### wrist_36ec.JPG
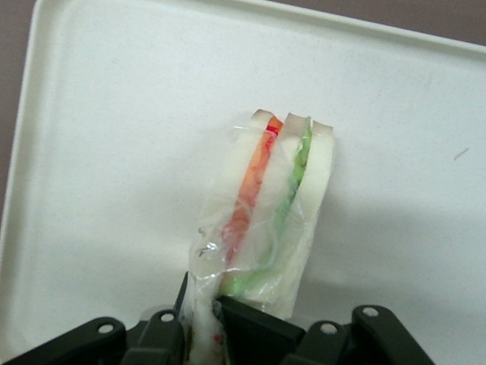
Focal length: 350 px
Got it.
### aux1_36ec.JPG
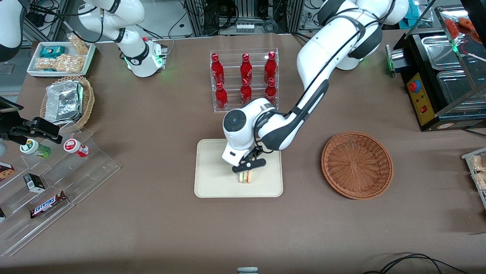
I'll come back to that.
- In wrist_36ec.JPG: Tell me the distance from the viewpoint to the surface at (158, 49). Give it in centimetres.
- 21.1cm.
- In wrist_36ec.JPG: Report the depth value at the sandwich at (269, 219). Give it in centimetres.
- 13.4cm.
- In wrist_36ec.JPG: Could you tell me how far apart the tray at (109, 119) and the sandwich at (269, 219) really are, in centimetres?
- 13.6cm.
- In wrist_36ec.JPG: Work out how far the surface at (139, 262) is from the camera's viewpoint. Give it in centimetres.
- 22.6cm.
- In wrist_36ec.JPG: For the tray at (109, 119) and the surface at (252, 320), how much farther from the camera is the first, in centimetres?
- 10.1cm.
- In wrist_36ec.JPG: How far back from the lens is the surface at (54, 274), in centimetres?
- 23.0cm.
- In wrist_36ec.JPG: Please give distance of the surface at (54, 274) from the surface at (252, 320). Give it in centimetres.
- 17.3cm.
